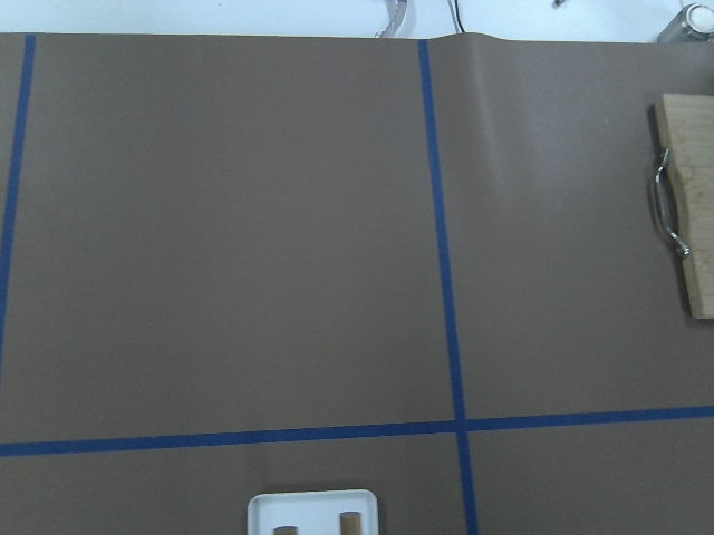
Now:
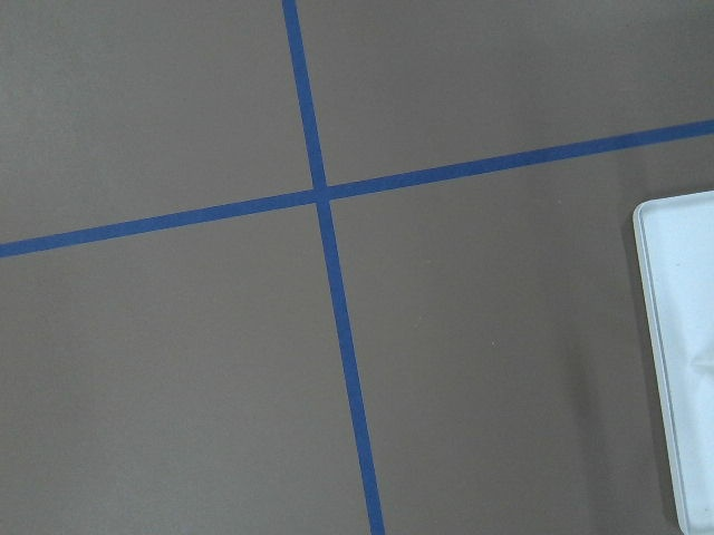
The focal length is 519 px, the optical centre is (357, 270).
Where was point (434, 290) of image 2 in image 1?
out of view
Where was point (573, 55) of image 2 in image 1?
[228, 359]
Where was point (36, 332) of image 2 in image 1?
out of view
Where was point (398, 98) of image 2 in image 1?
[76, 375]
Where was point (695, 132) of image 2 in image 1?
[315, 436]
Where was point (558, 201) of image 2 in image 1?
[191, 483]
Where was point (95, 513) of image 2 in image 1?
out of view
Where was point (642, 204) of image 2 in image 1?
[257, 496]
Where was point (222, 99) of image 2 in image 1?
out of view
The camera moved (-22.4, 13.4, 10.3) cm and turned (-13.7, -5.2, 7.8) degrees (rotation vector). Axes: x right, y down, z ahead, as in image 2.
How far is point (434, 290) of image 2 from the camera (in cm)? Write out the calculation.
In image 1: out of view, so can't triangulate
Depth: about 37.6 cm
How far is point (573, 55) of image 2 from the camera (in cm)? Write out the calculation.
In image 1: (228, 359)
Lens distortion: small
Corrected for the turn = (228, 359) rotated by (13.7, 5.2, -7.8) degrees = (283, 247)
Shift in x = 283 - 573 = -290 px
Pixels from centre = 283 - 357 = -74 px
Depth = (focal length * move right - pixels from centre * move ahead) / shift = (519 * (-22.4) - (-74) * 10.3) / (-290) = (-11625.6 - (-762.2)) / (-290) = -10863.4 / (-290) = 37.5 cm
